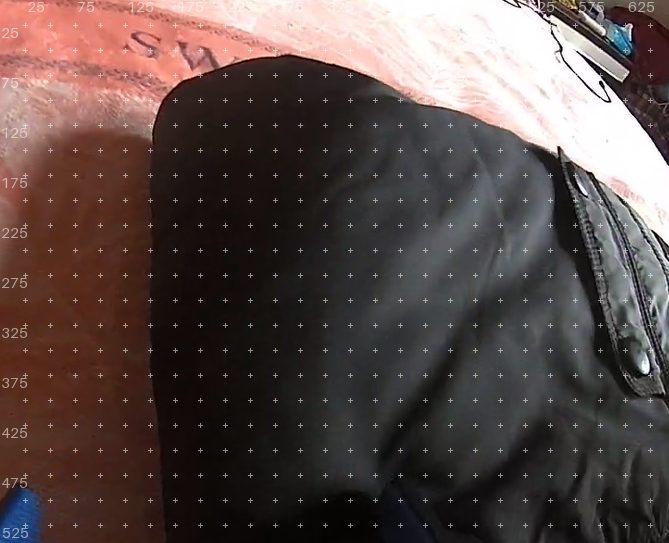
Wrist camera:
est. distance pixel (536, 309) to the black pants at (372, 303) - 69 millimetres
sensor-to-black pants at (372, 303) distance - 140 millimetres
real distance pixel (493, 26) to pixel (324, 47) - 474 millimetres
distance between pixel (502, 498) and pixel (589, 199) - 157 millimetres
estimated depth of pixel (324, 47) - 404 millimetres
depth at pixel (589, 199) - 218 millimetres
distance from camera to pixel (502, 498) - 119 millimetres
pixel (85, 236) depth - 195 millimetres
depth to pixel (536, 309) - 169 millimetres
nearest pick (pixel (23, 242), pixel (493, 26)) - pixel (23, 242)
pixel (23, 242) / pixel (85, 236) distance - 27 millimetres
